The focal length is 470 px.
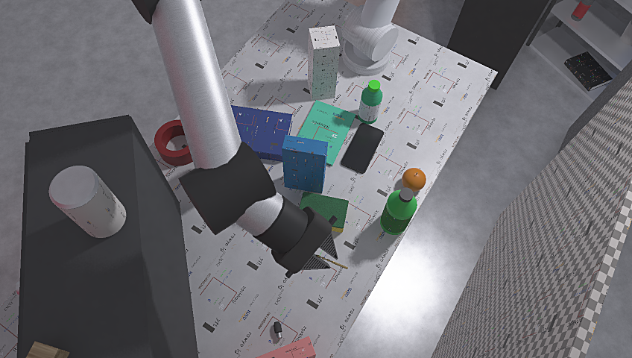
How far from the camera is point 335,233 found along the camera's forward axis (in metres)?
1.153

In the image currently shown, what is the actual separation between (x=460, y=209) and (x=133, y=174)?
1.508 m

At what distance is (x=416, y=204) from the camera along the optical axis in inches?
41.80

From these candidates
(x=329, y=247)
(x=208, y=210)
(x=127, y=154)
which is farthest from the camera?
(x=127, y=154)

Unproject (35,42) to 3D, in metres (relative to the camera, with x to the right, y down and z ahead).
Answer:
(-1.385, -0.675, 2.333)

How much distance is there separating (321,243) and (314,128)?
2.077 ft

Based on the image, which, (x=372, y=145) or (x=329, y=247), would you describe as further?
(x=372, y=145)

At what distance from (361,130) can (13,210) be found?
4.998ft

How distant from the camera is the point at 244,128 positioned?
1.242m

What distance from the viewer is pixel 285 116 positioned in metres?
1.263

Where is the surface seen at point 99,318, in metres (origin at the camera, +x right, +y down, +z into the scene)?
(-0.313, 0.202, 0.682)

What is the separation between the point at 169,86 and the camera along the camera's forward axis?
2.232 meters

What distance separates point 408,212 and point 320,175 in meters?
0.221

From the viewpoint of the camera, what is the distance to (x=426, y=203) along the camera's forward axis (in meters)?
1.992

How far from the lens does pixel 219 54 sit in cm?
233.1

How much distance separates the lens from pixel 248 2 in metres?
2.495

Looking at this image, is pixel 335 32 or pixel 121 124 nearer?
pixel 121 124

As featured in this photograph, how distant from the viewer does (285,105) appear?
132.1 cm

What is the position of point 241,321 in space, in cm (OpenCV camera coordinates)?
(-16.5, 31.6, 105.2)

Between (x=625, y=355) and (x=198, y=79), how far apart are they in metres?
1.878

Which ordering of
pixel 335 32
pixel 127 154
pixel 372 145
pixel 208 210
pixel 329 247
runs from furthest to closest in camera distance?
pixel 372 145 → pixel 335 32 → pixel 127 154 → pixel 329 247 → pixel 208 210

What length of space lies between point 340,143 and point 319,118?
3.87 inches
